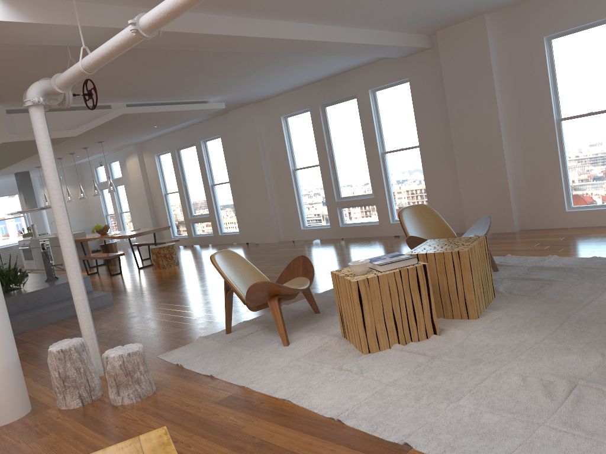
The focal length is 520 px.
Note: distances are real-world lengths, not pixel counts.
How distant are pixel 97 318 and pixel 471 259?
14.8ft

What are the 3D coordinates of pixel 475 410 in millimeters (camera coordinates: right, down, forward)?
(823, 877, 2505)

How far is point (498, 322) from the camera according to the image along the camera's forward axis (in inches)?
144

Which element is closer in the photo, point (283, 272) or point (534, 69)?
point (283, 272)

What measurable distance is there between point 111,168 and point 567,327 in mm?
13860

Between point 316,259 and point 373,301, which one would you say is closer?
point 373,301

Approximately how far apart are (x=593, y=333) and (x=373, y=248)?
4485mm

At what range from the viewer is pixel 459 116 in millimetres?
7090

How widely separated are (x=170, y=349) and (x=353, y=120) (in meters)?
5.35

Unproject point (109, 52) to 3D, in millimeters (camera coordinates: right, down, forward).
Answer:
(-1209, -1087, 3274)

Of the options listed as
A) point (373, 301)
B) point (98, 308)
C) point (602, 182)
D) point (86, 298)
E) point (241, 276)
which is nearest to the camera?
point (373, 301)

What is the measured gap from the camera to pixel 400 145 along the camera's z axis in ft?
26.7

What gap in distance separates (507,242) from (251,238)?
5.88 m

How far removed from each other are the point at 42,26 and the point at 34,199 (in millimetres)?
10798

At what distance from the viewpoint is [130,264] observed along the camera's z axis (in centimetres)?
1109

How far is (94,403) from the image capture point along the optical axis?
140 inches

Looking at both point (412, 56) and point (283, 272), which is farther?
point (412, 56)

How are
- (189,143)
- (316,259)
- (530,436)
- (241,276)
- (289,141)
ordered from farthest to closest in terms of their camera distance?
(189,143), (289,141), (316,259), (241,276), (530,436)

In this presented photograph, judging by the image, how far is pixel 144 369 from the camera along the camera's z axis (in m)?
3.51

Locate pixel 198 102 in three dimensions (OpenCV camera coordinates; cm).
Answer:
(-169, -201, 847)

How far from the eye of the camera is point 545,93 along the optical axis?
20.9 feet

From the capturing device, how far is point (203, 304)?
5958 mm

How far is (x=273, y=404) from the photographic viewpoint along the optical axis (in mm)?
3023
